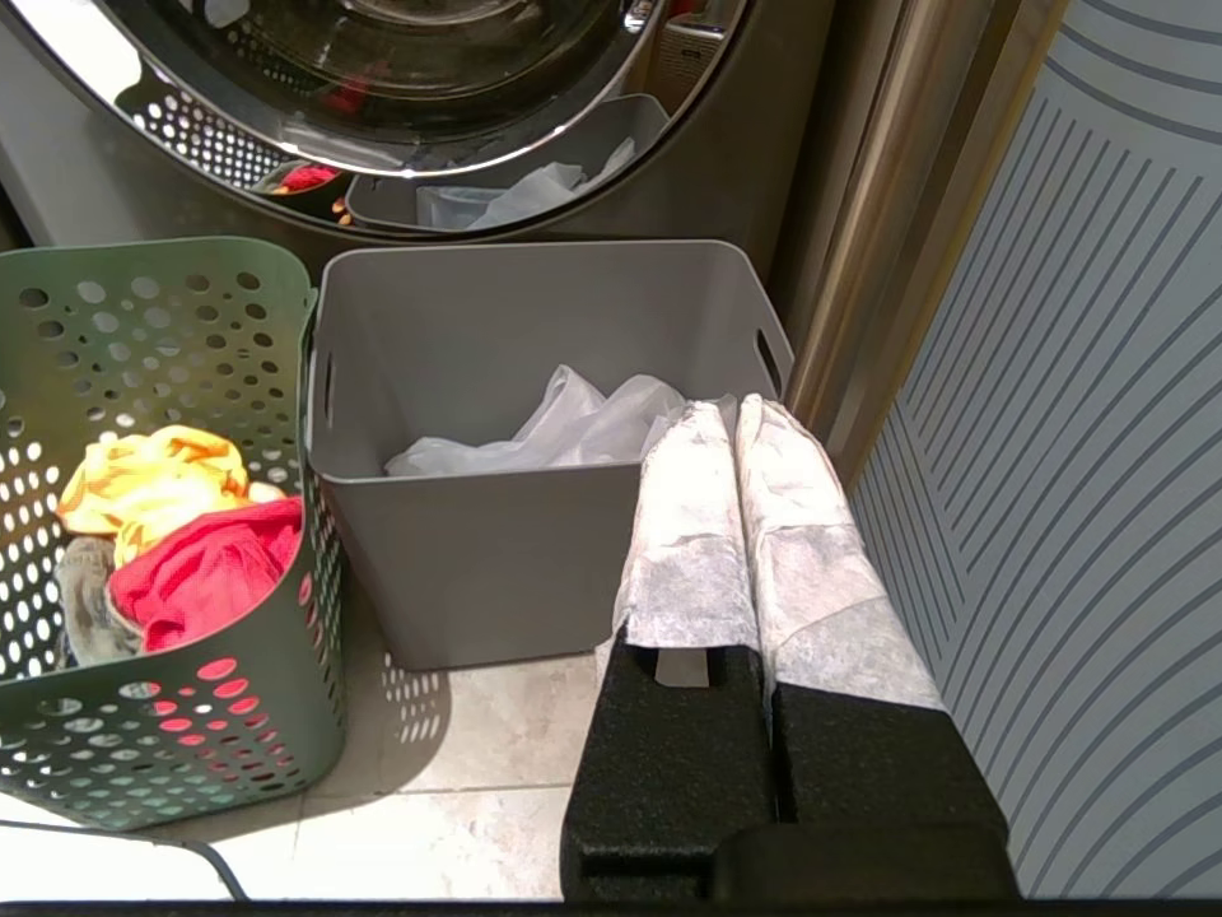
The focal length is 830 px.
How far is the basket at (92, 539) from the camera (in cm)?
61.6
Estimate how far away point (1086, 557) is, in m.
0.277
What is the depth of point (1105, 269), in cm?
26.9
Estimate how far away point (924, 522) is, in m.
0.387
